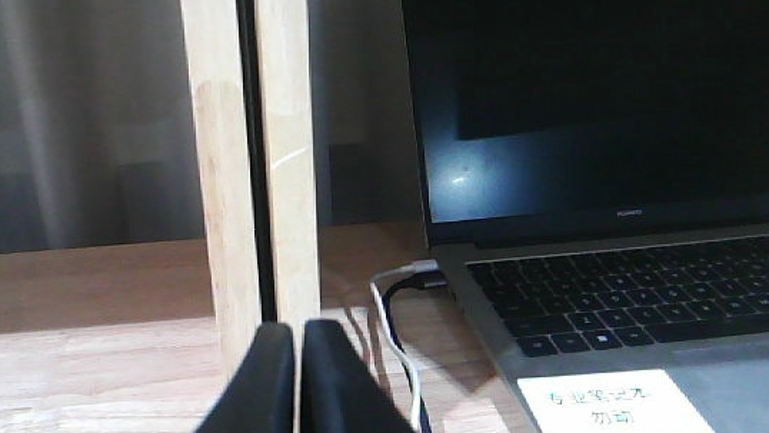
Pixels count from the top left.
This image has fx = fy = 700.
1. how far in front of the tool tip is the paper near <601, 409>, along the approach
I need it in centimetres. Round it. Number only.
18
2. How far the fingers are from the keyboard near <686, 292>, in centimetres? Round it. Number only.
40
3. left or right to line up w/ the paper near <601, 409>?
right
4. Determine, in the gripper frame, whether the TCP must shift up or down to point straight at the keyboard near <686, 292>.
down
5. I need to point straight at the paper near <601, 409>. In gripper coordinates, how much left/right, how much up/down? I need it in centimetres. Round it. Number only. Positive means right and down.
15, 15
